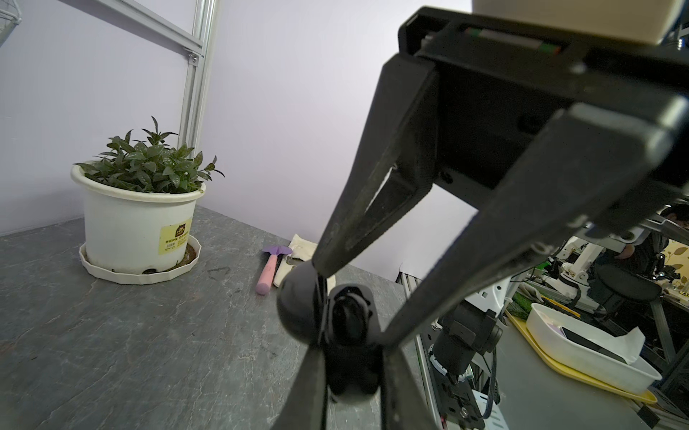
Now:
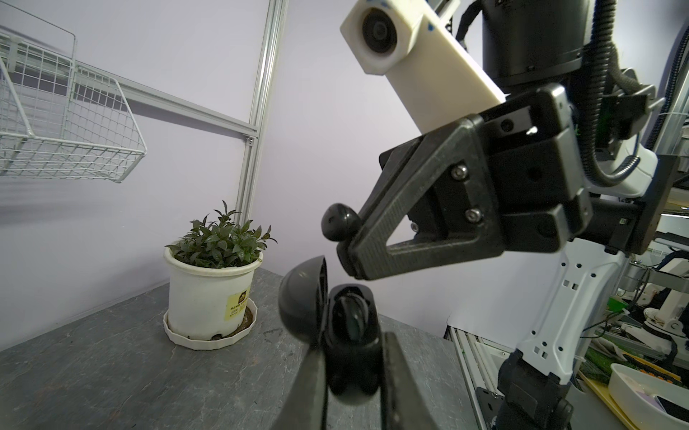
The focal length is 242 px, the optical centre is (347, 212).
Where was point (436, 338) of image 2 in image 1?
[388, 281]
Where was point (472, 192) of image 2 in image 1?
moved
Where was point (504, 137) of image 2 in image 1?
moved
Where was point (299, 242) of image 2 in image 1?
[252, 183]
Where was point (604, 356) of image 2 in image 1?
[527, 299]
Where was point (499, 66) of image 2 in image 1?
moved
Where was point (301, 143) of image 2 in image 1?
[257, 70]
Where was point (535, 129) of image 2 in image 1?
moved
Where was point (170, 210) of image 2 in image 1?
[86, 128]
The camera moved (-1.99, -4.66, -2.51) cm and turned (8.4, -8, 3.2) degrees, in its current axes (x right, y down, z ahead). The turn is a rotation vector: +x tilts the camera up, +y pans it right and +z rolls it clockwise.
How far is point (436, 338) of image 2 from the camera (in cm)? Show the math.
Match in image 1: (388, 281)
Lens distortion: small, but non-square pixels can throw off triangulation
Estimated depth ≈ 63.3 cm
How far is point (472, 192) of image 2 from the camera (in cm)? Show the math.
Match in image 1: it moved, so can't triangulate
Estimated depth ≈ 10.3 cm
